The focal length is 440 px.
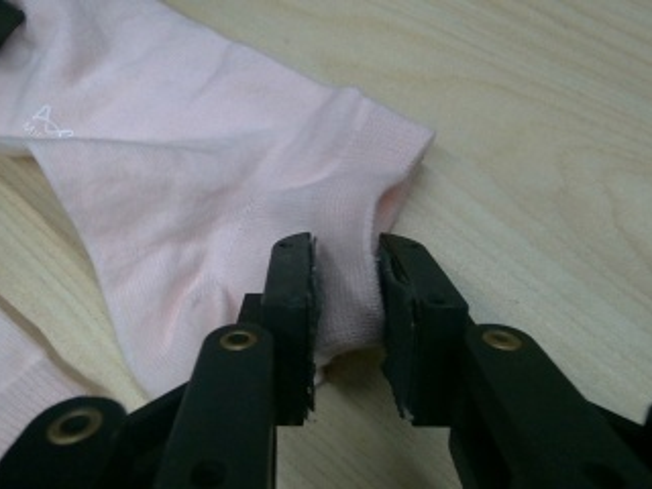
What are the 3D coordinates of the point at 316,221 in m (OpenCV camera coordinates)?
(-0.002, -0.005, 0.097)

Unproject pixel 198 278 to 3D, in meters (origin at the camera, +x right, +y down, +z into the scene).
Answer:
(-0.028, 0.008, 0.098)

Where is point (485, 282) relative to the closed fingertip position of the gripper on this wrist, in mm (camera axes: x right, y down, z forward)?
(37, 1, 3)

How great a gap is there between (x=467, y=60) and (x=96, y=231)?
0.119m

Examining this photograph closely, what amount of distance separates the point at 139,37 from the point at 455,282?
0.384 ft

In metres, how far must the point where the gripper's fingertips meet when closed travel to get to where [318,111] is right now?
0.043

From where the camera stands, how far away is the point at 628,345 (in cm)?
10.9

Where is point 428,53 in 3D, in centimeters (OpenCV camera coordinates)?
(3.3, -6.1, 14.2)

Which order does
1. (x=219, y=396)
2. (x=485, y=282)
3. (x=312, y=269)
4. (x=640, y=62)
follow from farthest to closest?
(x=640, y=62)
(x=485, y=282)
(x=312, y=269)
(x=219, y=396)

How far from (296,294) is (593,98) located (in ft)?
0.380

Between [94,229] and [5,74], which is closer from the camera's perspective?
[94,229]

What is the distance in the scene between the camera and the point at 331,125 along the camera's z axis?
10.7 cm

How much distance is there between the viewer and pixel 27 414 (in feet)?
0.345

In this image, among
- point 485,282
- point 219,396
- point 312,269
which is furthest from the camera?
point 485,282

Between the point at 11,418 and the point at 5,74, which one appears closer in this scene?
the point at 11,418

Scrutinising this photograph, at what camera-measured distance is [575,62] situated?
139 millimetres

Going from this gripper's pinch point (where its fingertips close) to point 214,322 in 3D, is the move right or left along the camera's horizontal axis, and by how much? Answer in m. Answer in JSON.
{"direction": "left", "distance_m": 0.027}

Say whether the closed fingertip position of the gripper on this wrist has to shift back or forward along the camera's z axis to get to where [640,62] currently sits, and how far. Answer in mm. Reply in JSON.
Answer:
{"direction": "forward", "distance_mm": 26}

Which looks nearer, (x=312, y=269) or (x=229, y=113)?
(x=312, y=269)

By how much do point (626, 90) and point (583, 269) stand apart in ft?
0.198

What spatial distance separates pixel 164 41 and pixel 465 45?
94 millimetres

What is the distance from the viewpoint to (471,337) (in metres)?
0.073

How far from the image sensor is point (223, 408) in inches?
2.21

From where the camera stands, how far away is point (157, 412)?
0.202 ft

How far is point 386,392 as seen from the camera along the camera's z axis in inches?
4.20

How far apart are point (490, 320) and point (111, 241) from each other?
9.2 centimetres

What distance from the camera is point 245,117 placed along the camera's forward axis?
0.116 meters
